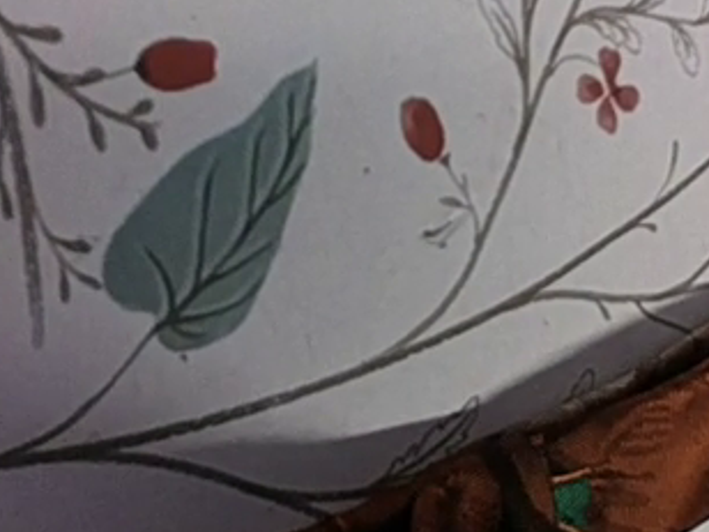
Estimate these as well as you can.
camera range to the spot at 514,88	99 mm
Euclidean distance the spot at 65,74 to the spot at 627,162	79 mm
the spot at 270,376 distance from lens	87 mm
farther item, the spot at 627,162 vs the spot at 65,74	the spot at 627,162
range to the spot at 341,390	92 mm
